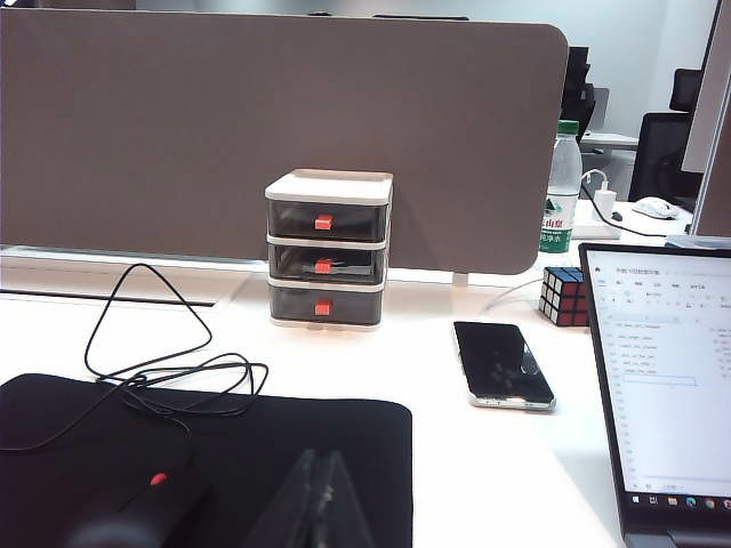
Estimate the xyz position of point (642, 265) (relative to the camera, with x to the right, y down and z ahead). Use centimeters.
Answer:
(18.4, -0.5, 35.5)

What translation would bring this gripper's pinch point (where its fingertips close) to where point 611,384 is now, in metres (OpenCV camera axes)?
(0.160, 0.033, 0.233)

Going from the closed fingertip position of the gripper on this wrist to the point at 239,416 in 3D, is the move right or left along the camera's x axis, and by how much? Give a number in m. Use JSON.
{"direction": "left", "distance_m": 0.098}

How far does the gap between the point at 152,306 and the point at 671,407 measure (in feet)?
1.794

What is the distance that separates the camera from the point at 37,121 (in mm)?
703

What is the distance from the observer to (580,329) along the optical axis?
61.1 centimetres

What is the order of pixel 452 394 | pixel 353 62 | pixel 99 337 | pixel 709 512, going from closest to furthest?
1. pixel 709 512
2. pixel 452 394
3. pixel 99 337
4. pixel 353 62

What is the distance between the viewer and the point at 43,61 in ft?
2.212

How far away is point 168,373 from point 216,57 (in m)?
0.400

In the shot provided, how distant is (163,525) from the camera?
287 mm

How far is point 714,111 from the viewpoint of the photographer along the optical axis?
0.771 m

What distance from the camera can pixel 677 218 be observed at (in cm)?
114.2

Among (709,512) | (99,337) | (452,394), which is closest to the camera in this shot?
(709,512)

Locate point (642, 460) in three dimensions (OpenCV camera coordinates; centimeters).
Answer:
(16.2, 11.3, 31.3)

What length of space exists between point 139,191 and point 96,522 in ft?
1.758

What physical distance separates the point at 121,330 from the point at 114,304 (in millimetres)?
77

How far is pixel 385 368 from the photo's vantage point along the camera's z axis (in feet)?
1.671

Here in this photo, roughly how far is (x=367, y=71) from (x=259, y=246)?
0.278 metres

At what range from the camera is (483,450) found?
15.65 inches

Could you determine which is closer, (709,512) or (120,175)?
(709,512)

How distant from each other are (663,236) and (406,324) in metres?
0.667

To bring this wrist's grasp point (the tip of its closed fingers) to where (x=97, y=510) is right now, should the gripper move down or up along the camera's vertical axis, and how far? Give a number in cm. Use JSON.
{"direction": "down", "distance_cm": 9.6}

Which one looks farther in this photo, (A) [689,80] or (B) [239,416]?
(A) [689,80]

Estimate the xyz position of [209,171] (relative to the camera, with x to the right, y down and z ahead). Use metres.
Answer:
(-0.220, -0.136, 0.706)

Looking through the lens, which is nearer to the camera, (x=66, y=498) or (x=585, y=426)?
(x=66, y=498)

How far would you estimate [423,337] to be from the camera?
575mm

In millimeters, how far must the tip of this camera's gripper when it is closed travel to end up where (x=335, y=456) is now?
299
